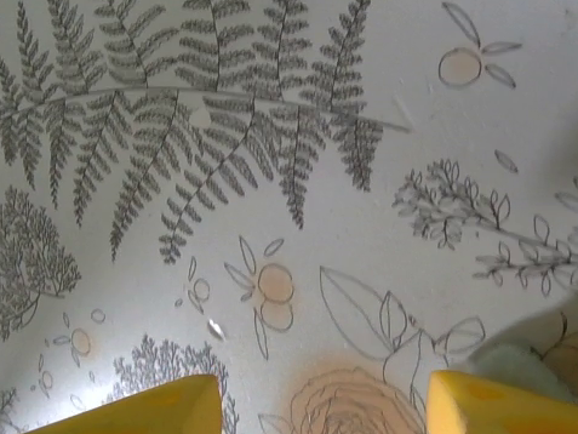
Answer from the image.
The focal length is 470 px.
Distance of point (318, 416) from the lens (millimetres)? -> The depth is 119 mm.
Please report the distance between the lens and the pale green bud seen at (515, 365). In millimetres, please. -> It's roughly 94 mm from the lens.
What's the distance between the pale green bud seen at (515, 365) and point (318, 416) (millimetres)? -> 51 mm or so.
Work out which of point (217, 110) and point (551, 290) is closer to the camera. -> Point (551, 290), it seems.
